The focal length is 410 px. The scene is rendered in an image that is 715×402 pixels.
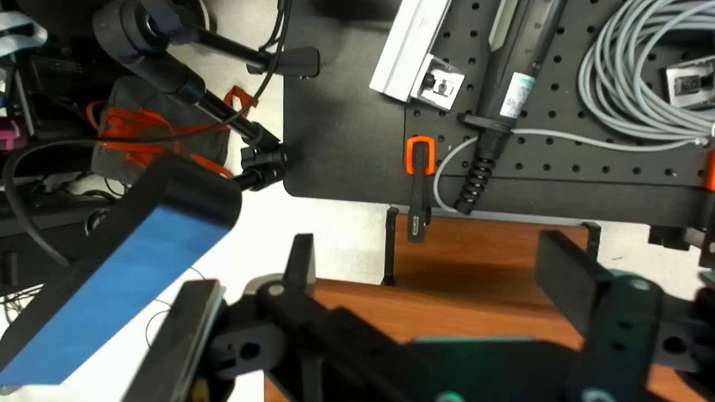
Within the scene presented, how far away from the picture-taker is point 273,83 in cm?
120.7

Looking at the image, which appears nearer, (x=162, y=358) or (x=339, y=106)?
(x=162, y=358)

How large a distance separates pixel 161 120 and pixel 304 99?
32.01 inches

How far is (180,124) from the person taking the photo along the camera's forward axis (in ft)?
3.81

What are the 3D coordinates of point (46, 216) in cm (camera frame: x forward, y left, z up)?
(111.0, 84.0, -4.2)

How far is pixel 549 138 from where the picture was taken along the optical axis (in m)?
0.40

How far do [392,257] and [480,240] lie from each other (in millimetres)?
238

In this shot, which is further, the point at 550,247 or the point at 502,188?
the point at 502,188

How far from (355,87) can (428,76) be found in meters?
0.09

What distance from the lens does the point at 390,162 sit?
446 millimetres

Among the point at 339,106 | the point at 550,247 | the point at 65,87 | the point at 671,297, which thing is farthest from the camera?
the point at 65,87

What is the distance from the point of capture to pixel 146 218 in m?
0.15

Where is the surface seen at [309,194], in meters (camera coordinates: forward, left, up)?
(0.478, 0.055, 0.009)

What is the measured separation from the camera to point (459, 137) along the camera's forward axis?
41.6 cm

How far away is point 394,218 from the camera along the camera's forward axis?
1.11m

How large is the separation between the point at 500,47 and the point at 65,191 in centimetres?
153.5

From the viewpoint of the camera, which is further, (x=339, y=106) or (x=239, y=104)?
(x=239, y=104)

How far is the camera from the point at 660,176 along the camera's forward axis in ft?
1.23

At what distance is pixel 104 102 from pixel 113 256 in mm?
1121

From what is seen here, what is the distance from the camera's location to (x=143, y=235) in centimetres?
16.1

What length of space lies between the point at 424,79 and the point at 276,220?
952 mm

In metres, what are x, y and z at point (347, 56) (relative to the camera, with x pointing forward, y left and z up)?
(0.442, 0.010, 0.157)

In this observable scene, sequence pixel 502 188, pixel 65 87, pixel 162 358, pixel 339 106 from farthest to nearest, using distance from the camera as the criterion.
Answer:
1. pixel 65 87
2. pixel 339 106
3. pixel 502 188
4. pixel 162 358
